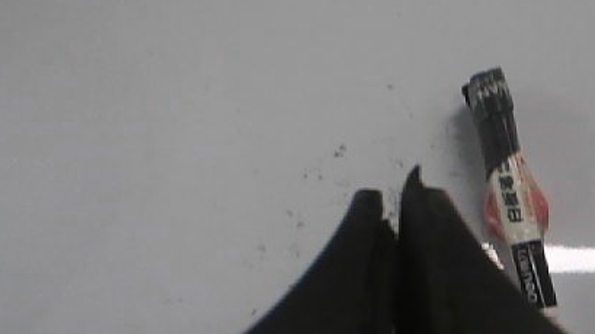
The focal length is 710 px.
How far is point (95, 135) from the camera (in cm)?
36.0
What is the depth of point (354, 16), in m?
0.376
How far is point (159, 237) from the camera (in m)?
0.344
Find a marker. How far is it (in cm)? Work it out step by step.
Position in the image: (514, 201)
Opposite edges: (484, 206), (539, 188)
Apparent span = √((539 - 484)² + (206 - 188)²) = 58 px
Actual span ≈ 2.7 cm
Distance from the camera = focal length · actual span / apparent span = 710 · 2.7 / 58 = 33.1 cm
